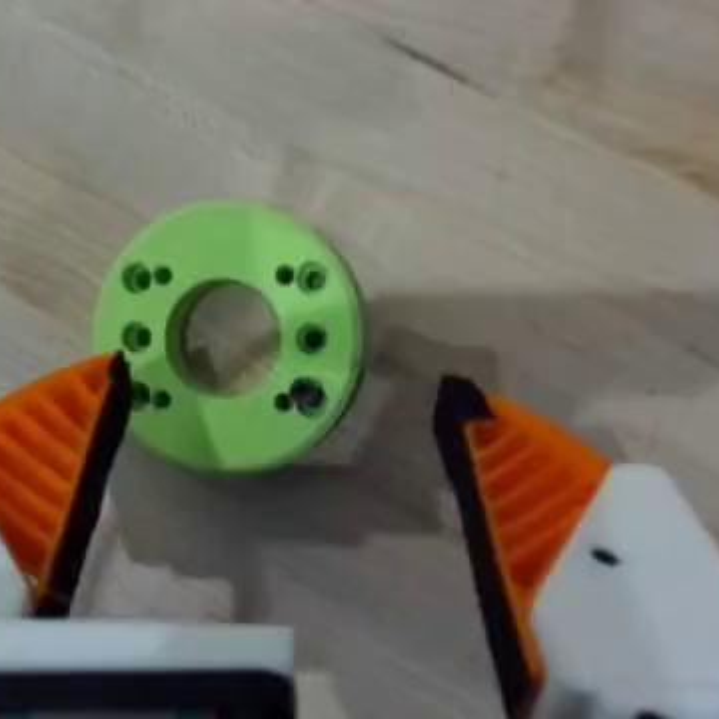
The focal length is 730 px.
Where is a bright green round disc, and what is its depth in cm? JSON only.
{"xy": [218, 242], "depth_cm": 23.3}
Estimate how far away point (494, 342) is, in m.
0.240
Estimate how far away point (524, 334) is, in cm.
23.8
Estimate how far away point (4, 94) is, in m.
0.264
